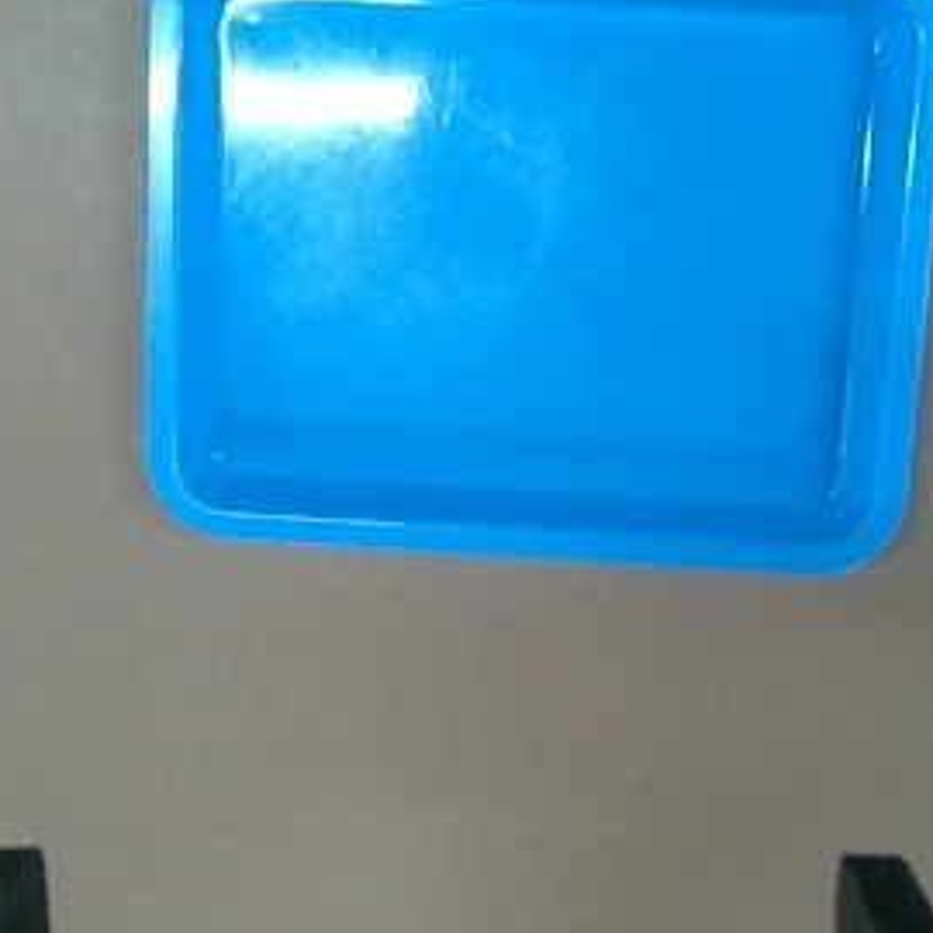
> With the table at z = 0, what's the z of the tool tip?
roughly 17.7 in
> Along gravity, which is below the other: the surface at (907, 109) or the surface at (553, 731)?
the surface at (553, 731)
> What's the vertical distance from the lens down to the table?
roughly 23.7 in
